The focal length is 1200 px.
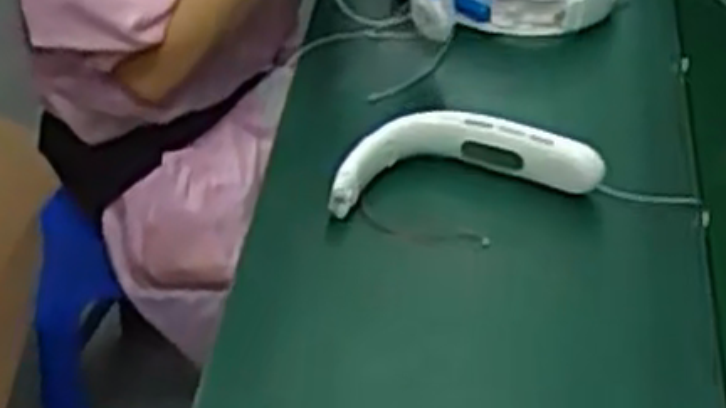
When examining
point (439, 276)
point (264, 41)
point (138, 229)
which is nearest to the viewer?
point (439, 276)

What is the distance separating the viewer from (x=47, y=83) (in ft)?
4.113

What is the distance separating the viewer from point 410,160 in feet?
3.503

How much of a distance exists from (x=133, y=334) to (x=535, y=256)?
3.341ft

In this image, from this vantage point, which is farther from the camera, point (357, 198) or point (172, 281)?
point (172, 281)

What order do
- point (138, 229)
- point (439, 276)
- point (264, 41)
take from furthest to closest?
point (138, 229) → point (264, 41) → point (439, 276)

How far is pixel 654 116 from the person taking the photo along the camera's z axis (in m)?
1.285

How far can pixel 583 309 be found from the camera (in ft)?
3.284

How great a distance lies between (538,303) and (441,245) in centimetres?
9.6

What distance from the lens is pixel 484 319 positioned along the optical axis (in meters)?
1.002

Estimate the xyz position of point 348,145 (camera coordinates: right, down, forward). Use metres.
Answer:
(-0.011, -0.051, 1.041)

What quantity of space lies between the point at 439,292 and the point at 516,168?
140mm

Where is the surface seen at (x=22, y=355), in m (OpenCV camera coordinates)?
(-0.450, 0.202, 1.628)

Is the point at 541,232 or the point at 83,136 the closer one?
the point at 541,232

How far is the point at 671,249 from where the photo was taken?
100.8 centimetres

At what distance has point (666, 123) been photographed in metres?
1.288

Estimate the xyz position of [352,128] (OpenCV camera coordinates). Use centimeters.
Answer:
(-0.9, -6.7, 106.3)

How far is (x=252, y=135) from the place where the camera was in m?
1.300

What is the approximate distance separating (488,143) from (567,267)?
0.133 metres

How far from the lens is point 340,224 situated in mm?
1019

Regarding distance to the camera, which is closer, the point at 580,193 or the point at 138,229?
the point at 580,193

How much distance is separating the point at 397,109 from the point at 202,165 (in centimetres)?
22.6

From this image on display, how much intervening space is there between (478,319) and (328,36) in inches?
14.43
